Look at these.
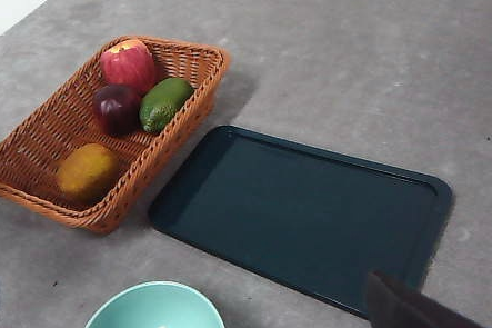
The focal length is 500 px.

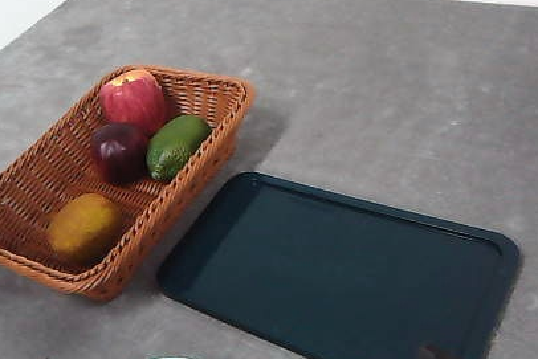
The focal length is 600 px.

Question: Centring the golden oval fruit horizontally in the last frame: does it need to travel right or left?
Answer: right

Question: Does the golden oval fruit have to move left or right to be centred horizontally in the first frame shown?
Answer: right

